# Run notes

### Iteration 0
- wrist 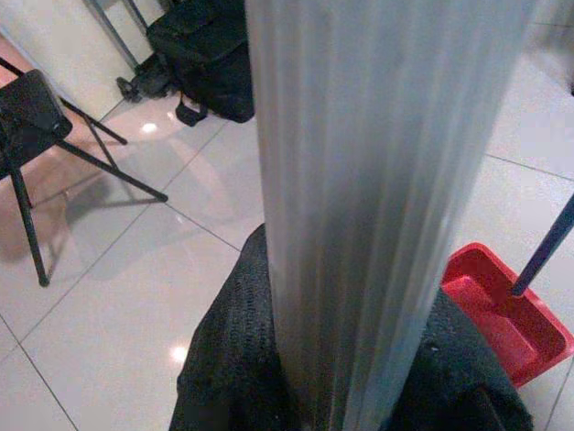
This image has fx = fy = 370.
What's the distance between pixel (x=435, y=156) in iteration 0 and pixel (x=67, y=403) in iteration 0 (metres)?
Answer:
1.115

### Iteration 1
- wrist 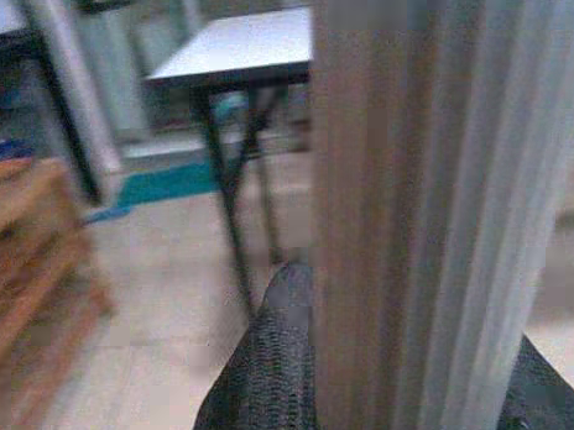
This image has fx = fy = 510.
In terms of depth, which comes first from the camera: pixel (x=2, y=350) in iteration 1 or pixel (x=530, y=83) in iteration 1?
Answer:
pixel (x=530, y=83) in iteration 1
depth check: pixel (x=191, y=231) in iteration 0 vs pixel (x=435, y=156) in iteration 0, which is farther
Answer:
pixel (x=191, y=231) in iteration 0
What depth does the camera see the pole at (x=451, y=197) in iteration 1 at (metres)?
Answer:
0.052
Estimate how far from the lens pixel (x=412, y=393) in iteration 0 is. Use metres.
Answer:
0.059
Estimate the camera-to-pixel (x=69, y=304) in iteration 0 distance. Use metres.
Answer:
1.053
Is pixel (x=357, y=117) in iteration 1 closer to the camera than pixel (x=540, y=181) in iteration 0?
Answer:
Yes
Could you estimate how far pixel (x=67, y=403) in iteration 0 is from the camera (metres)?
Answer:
0.900
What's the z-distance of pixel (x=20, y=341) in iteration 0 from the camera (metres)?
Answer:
1.030
